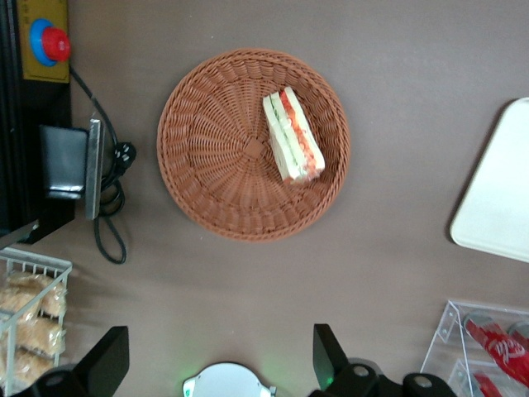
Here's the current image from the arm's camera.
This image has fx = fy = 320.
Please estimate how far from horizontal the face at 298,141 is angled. ~40°
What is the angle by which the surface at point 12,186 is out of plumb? ~27°
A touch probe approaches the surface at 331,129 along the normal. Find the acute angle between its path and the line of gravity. ~50°
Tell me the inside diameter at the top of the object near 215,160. ~27.3 cm
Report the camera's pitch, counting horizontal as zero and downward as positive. ~74°
